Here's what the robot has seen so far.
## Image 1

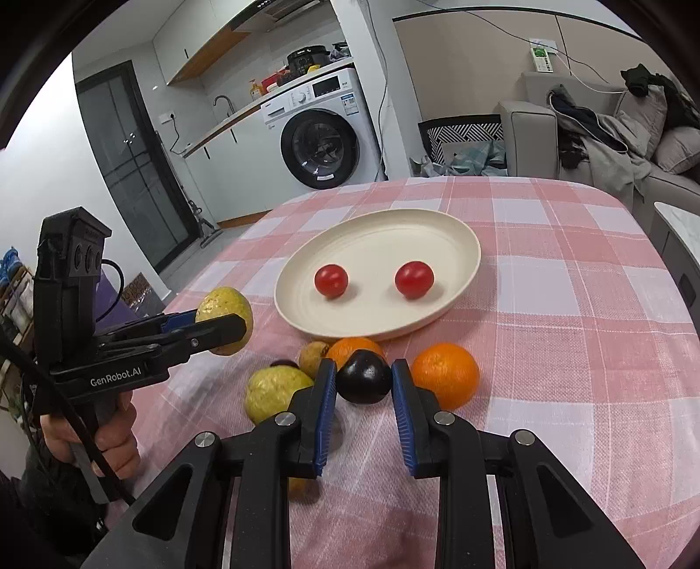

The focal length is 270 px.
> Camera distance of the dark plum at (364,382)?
It's about 0.113 meters away.
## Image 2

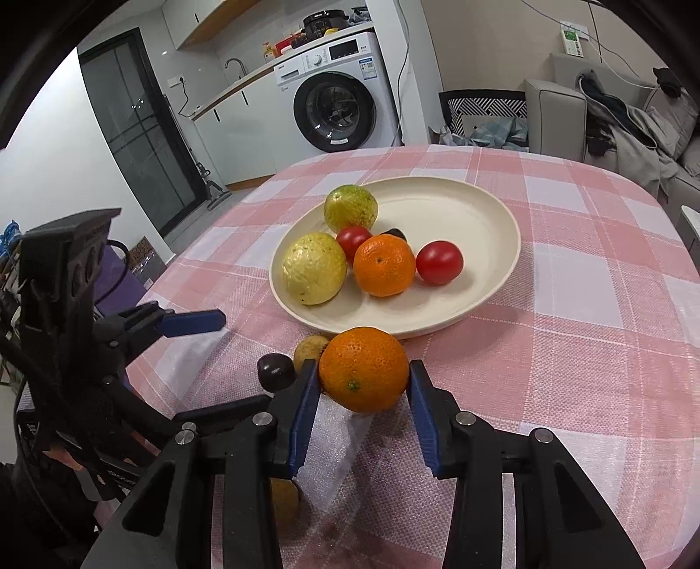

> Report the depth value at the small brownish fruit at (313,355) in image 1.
It's 0.180 meters away.
